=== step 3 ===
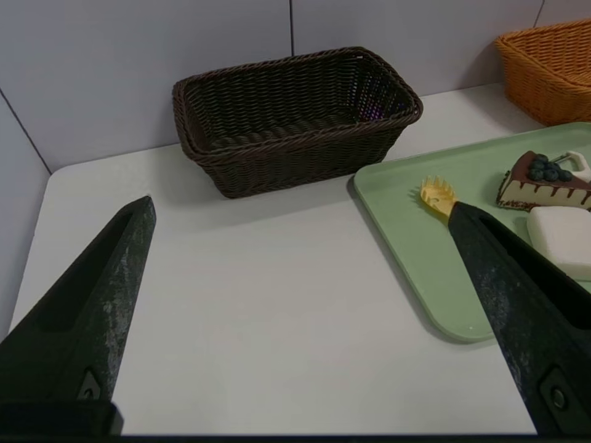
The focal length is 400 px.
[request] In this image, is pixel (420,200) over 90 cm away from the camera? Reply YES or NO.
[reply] NO.
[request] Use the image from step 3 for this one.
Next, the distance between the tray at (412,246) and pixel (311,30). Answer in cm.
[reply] 33.6 cm
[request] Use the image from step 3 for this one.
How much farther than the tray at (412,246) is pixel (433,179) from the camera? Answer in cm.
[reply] It's 7.6 cm deeper.
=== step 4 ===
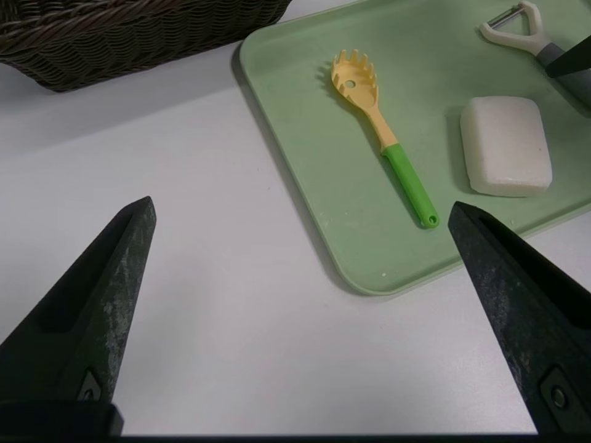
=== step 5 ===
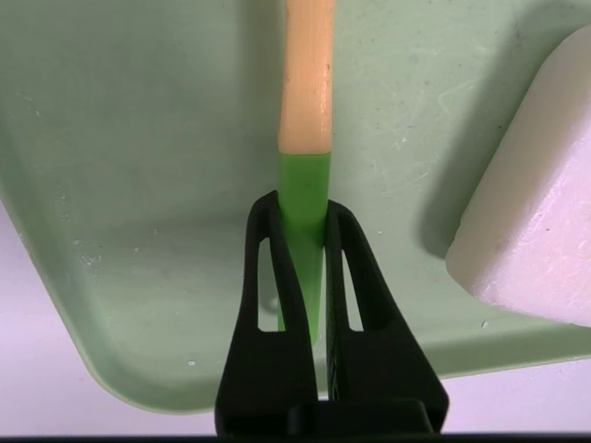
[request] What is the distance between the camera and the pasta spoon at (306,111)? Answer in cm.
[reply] 12.1 cm, roughly.
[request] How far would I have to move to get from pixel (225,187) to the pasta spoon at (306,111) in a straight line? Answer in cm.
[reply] Looks like 3.6 cm.
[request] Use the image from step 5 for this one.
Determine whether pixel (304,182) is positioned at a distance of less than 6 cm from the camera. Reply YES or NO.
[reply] NO.
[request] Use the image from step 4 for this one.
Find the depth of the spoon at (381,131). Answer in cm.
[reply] 34.1 cm, roughly.
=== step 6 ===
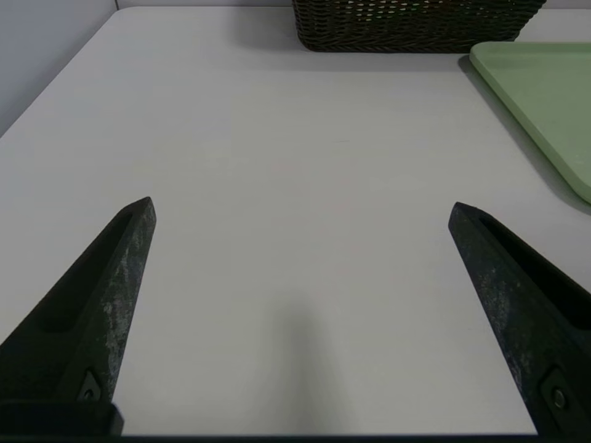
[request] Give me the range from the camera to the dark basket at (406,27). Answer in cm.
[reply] 41.6 cm, roughly.
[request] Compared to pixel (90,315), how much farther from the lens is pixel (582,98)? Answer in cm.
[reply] 30.0 cm behind.
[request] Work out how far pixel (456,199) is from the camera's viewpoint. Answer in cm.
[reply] Approximately 27.0 cm.
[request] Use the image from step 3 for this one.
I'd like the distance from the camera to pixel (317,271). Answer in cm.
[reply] Close to 44.3 cm.
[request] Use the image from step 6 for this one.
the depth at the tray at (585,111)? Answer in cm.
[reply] Looks like 35.7 cm.
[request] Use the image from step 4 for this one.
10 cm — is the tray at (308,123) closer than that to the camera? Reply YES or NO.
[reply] NO.
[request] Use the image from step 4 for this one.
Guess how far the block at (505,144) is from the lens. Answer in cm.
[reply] That's 33.1 cm.
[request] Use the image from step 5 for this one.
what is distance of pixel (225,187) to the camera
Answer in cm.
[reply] Roughly 13.0 cm.
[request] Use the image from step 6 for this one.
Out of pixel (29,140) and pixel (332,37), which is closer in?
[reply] Pixel (29,140) is closer.
